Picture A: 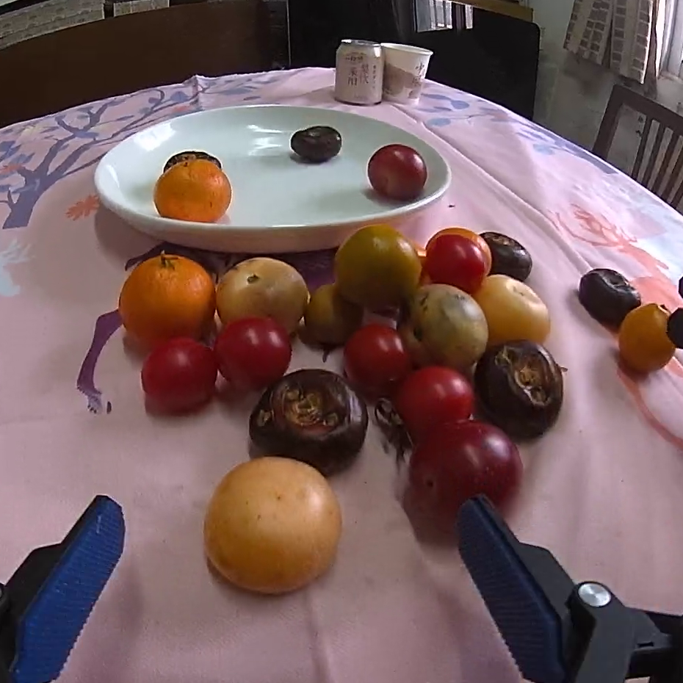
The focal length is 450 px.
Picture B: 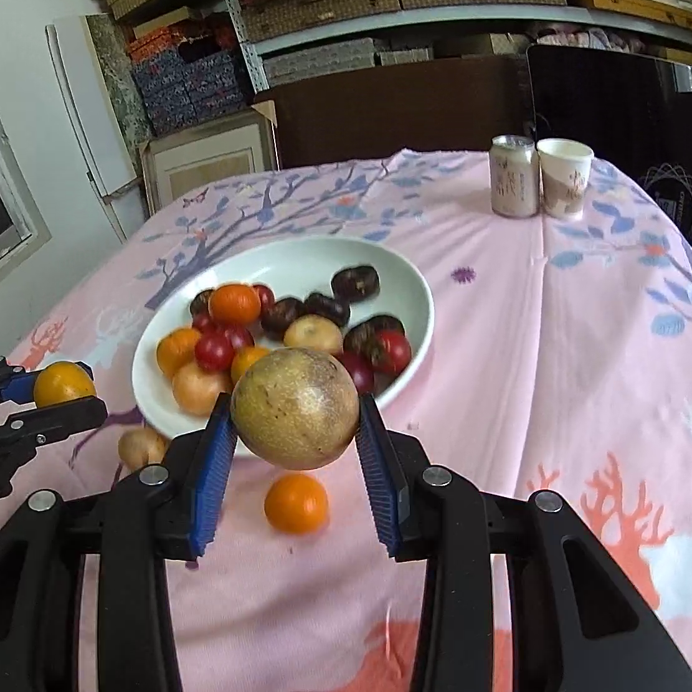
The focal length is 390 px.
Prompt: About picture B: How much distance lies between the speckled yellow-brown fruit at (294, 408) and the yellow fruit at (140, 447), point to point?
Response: The distance is about 18.9 cm.

